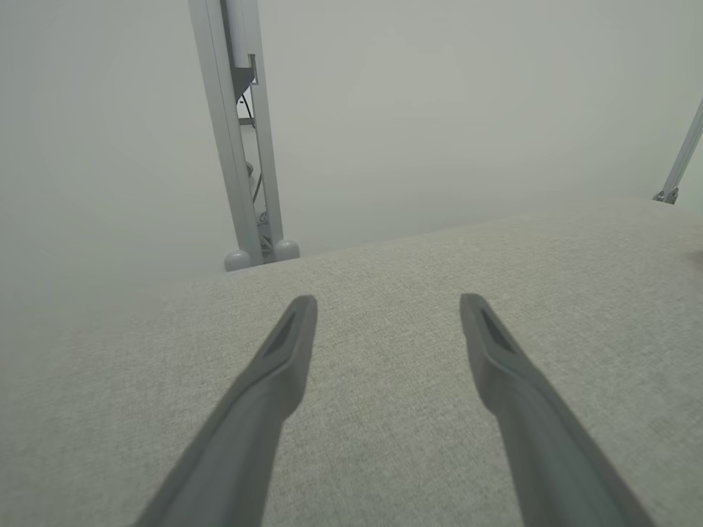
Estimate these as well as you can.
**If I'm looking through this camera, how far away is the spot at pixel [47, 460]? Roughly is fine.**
The depth is 0.16m.

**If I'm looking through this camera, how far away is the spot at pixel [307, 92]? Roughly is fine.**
The depth is 0.49m.

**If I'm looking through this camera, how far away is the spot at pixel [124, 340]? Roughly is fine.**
The depth is 0.23m.

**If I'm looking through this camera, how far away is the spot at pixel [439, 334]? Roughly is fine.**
The depth is 0.21m.

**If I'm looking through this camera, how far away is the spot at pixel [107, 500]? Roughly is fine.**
The depth is 0.14m.

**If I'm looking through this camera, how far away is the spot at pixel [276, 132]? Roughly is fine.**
The depth is 0.51m.

